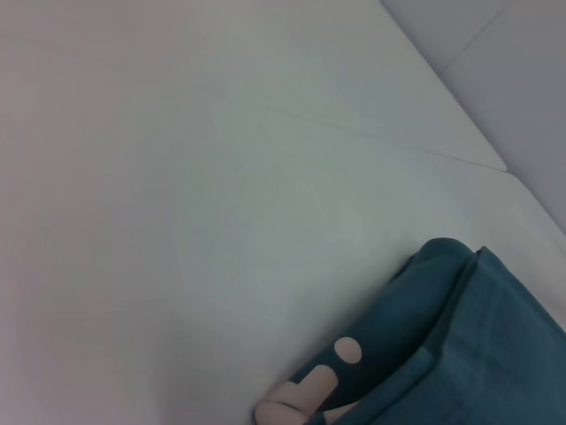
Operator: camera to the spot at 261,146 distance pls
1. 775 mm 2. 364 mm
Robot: 2
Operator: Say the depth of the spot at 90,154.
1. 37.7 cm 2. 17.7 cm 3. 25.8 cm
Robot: 3
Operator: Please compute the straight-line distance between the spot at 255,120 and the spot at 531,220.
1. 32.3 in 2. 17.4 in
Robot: 2
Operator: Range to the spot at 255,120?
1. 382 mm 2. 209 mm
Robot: 1
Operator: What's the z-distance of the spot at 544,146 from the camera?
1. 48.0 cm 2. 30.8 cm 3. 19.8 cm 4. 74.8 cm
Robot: 4
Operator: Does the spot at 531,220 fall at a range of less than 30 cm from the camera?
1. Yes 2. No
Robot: 2
